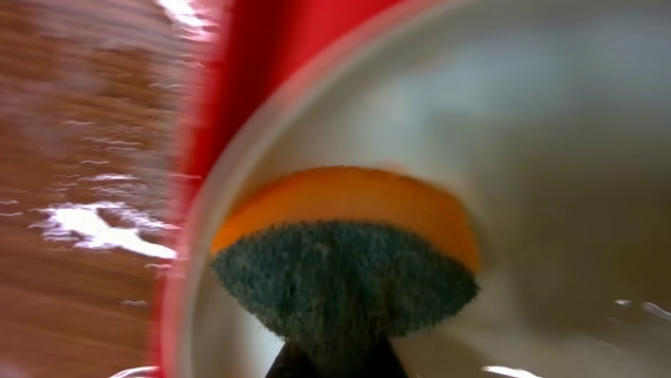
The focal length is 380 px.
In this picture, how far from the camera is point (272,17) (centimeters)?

8.7 cm

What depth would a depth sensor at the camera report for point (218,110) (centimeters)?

9.6 cm

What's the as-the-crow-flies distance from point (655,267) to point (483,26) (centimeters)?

7.7 cm

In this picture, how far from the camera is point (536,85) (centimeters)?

8.6 cm

